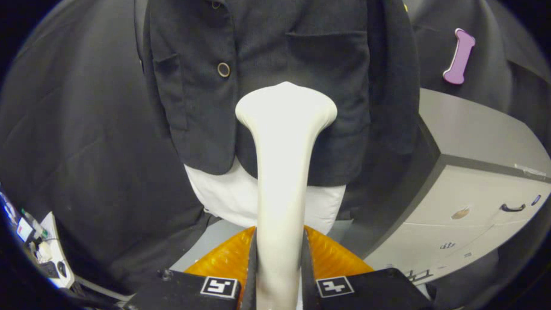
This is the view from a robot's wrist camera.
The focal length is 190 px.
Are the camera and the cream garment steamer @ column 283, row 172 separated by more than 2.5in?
yes

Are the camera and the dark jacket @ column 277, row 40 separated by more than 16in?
no

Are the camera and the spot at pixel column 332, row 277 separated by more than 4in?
no

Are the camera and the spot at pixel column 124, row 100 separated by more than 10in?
yes

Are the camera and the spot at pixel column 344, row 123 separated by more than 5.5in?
yes

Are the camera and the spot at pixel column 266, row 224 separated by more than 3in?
yes

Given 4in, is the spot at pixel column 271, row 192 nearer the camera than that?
no

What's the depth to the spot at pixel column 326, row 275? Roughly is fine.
around 3in

